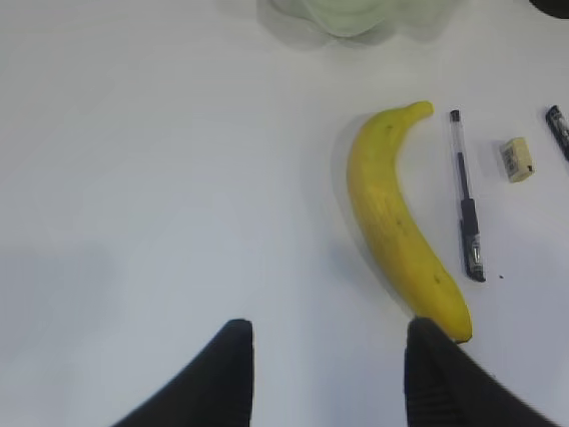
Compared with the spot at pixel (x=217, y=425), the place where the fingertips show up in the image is higher.
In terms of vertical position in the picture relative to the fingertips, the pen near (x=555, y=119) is further up.
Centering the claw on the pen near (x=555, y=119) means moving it 8.0 inches right and 0.1 inches up.
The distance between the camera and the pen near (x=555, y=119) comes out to 17.4 inches.
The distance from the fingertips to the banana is 9.3 inches.
